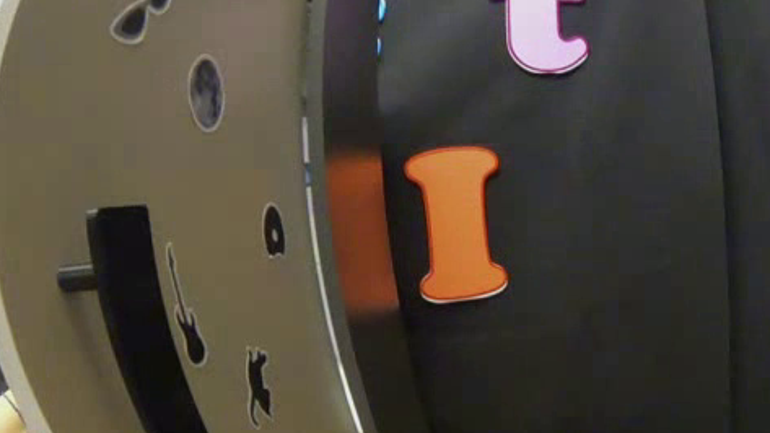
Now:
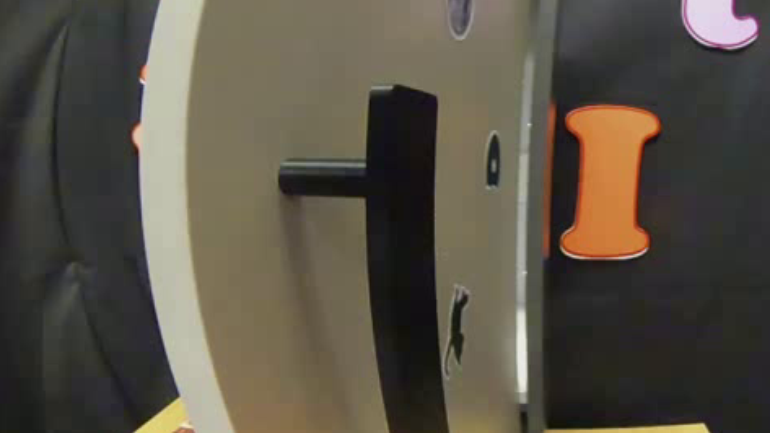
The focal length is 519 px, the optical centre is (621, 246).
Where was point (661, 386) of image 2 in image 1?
[549, 415]
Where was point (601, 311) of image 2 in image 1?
[474, 350]
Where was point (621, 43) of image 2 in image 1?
[452, 83]
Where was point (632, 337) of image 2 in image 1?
[512, 371]
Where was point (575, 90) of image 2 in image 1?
[410, 137]
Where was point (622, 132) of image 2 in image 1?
[462, 172]
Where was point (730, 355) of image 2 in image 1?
[615, 375]
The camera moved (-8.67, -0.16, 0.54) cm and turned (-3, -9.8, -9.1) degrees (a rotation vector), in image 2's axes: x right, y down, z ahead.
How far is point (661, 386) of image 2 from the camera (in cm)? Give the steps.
Same point in image 1: (549, 415)
Lens distortion: too large to triangulate
Depth by eye ≈ 88.1 cm
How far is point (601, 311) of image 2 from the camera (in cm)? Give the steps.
Same point in image 1: (474, 350)
Lens distortion: too large to triangulate
Depth by eye ≈ 84.4 cm
